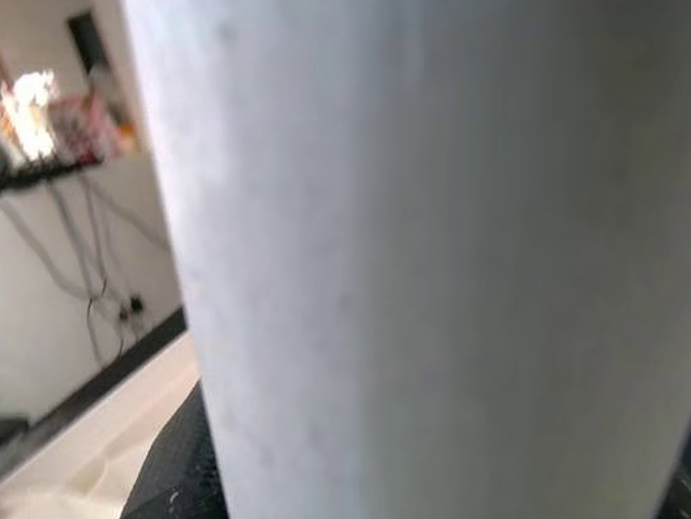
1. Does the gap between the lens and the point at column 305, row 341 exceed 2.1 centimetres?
yes
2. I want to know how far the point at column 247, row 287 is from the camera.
approx. 4.9 centimetres
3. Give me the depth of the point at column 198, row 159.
approx. 4.7 centimetres
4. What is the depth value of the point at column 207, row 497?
approx. 6.1 centimetres
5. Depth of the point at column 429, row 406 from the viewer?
approx. 4.9 centimetres
